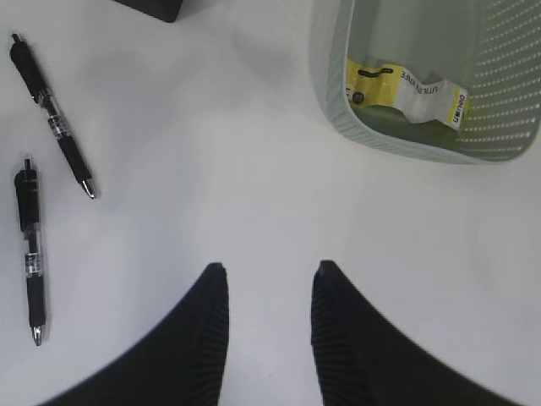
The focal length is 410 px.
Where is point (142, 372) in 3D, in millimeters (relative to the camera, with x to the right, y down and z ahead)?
(-21, 30, 69)

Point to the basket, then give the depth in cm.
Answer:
(337,119), 33.0 cm

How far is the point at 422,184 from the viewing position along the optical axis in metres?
0.380

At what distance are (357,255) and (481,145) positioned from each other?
138 mm

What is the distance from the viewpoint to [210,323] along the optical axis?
0.089m

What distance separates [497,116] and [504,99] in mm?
15

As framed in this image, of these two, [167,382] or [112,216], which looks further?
[112,216]

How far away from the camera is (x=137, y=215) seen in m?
0.348

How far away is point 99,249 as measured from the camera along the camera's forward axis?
0.344 m

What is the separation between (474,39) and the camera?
0.391 metres

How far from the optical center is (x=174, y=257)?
0.350m

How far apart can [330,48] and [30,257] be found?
12.05 inches

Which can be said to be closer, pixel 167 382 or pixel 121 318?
pixel 167 382

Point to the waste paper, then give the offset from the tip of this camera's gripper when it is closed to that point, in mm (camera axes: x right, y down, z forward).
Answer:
(405, 89), offset (115, -109, 237)

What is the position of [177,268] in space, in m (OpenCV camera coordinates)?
(-0.079, 0.069, 0.350)

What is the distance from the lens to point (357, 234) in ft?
1.213

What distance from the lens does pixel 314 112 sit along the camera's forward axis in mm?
371

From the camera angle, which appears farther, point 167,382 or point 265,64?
point 265,64

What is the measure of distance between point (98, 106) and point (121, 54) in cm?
4.9
